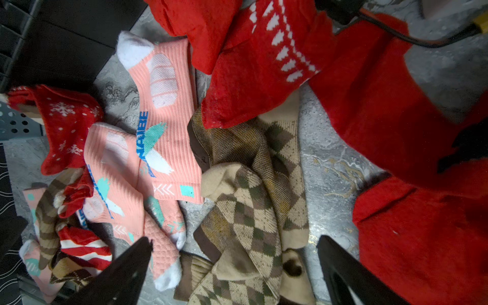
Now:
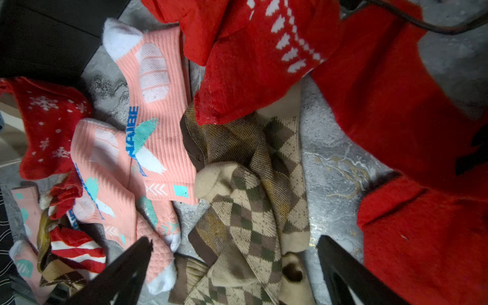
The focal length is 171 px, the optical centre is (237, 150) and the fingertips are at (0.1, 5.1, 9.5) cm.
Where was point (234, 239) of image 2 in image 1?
[238, 236]
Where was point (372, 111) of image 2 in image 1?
[364, 116]
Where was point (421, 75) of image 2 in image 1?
[408, 83]
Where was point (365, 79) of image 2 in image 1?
[358, 87]
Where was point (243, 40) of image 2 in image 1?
[246, 51]
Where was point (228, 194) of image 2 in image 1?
[232, 192]
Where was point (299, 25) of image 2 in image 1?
[297, 40]
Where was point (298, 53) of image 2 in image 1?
[296, 64]
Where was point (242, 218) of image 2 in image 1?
[245, 216]
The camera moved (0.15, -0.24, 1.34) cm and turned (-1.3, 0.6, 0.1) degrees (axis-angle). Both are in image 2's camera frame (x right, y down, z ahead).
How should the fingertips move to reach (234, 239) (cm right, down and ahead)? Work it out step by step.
In image 1: (238, 236)
Lens distortion: small
With the camera's turn undone = (238, 236) rotated by (1.3, -0.6, -0.1) degrees = (236, 231)
Disparity in y = 231 - 239 = -8 px, too small to triangulate
Depth by eye ≈ 17.7 cm
Right of the camera ≈ -0.2 cm
Down from the camera ≈ 8.7 cm
From the fingertips = (right, down, depth) - fingertips = (-0.2, 8.7, 17.7) - (0.1, 5.1, 9.5) = (-0.3, 3.6, 8.2) cm
Between the fingers? no
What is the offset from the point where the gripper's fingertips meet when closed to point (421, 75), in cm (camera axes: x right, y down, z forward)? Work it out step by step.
In image 1: (408, 83)
Lens distortion: small
With the camera's turn undone = (408, 83) rotated by (1.3, -0.6, -0.1) degrees = (406, 79)
Disparity in x = 406 - 421 = -15 px
Pixels from centre = 406 - 237 = 169 px
Depth = (focal length × move right - pixels from centre × move ahead) / disparity = (171 × 0.15 - 169 × 1.34) / (-15) = (25.65 - 226.46) / (-15) = -200.81 / (-15) = 13.4 cm
Right of the camera ≈ 14.5 cm
Down from the camera ≈ -5.4 cm
From the fingertips = (right, down, depth) - fingertips = (14.5, -5.4, 13.4) - (0.1, 5.1, 9.5) = (14.4, -10.5, 3.9) cm
Between the fingers? no
